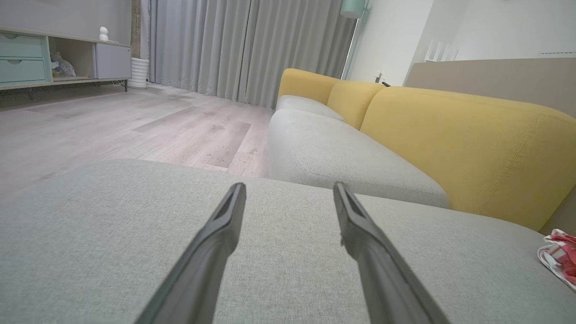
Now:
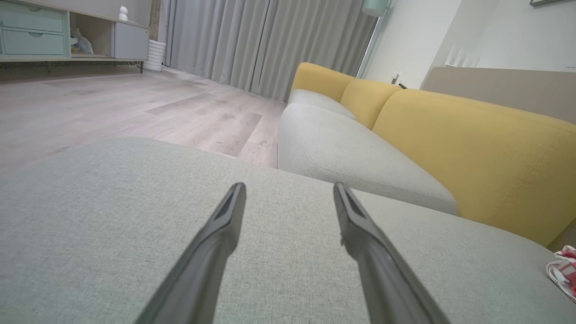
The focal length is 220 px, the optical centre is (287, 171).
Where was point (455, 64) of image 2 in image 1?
[435, 58]
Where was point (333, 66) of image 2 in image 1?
[317, 70]
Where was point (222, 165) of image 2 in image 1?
[207, 180]
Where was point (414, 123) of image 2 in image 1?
[400, 120]
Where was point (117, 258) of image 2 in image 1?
[100, 288]
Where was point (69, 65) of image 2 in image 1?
[52, 89]
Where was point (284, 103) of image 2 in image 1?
[272, 110]
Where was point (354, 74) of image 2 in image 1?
[339, 76]
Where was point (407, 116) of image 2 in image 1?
[392, 114]
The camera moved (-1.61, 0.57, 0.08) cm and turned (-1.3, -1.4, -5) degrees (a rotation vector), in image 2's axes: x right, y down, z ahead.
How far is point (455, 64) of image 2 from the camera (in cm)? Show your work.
Match in image 1: (435, 58)
Lens distortion: too large to triangulate
Estimated depth ≈ 157.0 cm
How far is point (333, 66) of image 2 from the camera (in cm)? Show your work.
Match in image 1: (317, 70)
Lens distortion: small
With the camera's turn undone = (317, 70) rotated by (1.3, 1.4, 5) degrees = (332, 67)
Parallax in x = 332 − 333 = -1 px, too small to triangulate
Estimated depth ≈ 345.6 cm
